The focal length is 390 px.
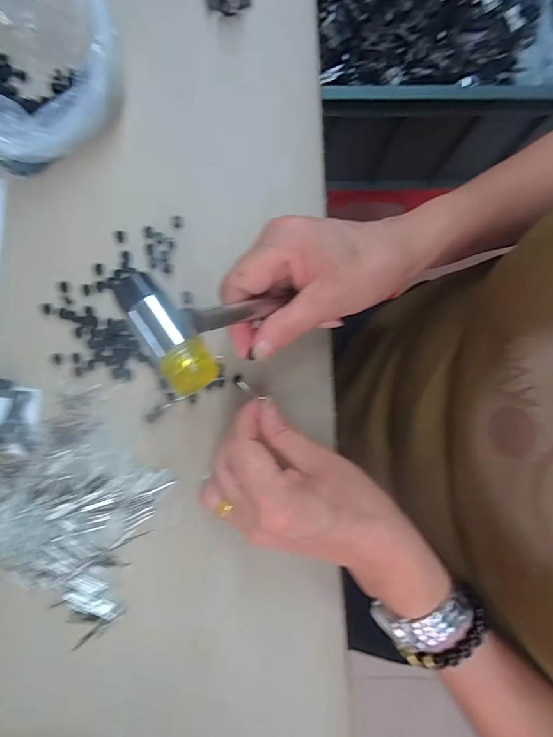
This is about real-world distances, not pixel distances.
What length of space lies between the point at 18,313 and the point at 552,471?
1.174 feet

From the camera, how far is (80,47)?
33.4 centimetres

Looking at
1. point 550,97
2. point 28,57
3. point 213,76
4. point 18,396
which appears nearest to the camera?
point 18,396

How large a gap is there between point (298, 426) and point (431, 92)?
42.5 cm

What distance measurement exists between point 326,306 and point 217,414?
119 mm

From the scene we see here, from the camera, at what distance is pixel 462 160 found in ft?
2.001

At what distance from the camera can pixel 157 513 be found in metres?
0.273

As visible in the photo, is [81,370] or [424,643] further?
[81,370]

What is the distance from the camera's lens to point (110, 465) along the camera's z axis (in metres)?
0.276

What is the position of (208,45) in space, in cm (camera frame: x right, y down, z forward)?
(-7.2, -32.1, 39.3)

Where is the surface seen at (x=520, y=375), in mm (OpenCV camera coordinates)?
(118, 4, 219)

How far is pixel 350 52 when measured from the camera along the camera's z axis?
0.539 metres

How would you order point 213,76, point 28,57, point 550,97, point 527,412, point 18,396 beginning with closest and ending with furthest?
1. point 527,412
2. point 18,396
3. point 28,57
4. point 213,76
5. point 550,97

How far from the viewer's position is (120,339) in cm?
29.7

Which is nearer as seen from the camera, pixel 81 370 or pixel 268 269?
pixel 268 269

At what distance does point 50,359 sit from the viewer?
28.3 centimetres

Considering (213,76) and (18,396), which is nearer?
(18,396)

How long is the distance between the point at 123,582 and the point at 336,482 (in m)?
0.170

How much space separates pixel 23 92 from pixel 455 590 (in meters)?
0.512

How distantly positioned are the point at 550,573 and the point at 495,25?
0.745 metres

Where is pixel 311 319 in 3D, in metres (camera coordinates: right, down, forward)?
(0.017, -0.028, 0.235)

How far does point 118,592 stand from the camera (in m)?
0.260

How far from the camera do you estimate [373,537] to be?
225mm
